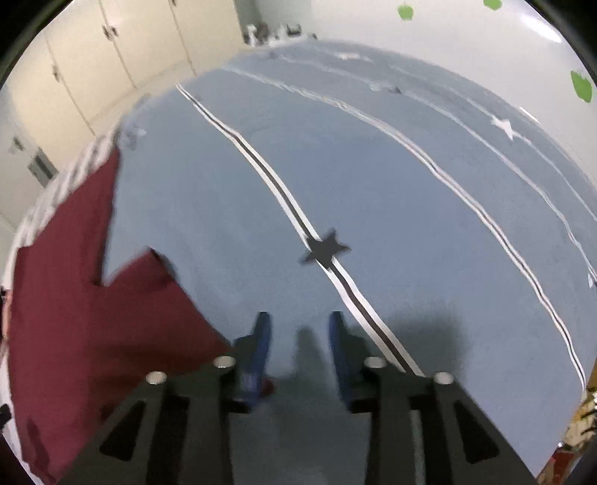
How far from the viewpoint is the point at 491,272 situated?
16.6 centimetres

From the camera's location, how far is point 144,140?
1.331ft

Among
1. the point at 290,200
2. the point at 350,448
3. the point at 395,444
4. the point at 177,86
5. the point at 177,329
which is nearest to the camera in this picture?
the point at 395,444

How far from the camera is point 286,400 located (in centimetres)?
14.9

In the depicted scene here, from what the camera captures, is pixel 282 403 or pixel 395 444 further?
pixel 282 403

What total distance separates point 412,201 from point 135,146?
0.580m

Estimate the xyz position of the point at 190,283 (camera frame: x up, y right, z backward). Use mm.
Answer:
(-22, -101, -202)

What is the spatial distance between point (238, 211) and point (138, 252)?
139mm

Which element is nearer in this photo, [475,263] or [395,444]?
[395,444]

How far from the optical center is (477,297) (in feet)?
0.524

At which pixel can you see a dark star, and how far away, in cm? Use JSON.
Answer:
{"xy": [325, 252], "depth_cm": 20.0}

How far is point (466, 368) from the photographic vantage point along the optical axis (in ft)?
0.443

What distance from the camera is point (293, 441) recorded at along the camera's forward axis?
0.132 m

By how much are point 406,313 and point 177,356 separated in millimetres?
187

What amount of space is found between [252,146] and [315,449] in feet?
1.130

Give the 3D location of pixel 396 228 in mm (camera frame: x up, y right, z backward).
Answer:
(29, 93, -202)

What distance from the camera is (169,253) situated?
22.4 cm

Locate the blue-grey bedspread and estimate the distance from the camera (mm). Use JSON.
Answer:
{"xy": [392, 194], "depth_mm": 221}

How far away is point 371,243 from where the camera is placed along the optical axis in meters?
0.198
